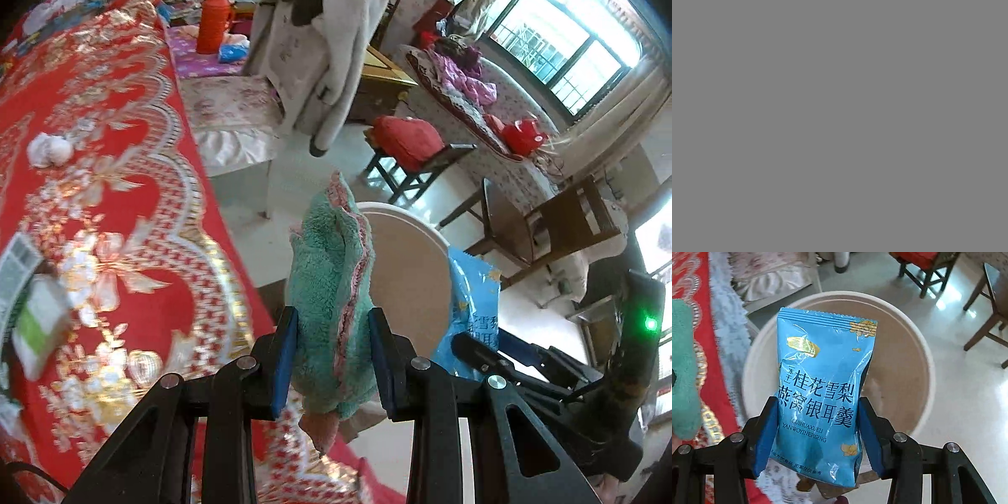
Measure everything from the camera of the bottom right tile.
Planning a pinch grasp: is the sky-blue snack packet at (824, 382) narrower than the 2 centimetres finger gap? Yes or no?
No.
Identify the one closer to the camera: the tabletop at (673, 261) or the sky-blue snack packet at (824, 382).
The sky-blue snack packet.
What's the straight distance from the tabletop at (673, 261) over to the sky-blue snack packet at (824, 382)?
Around 666 millimetres.
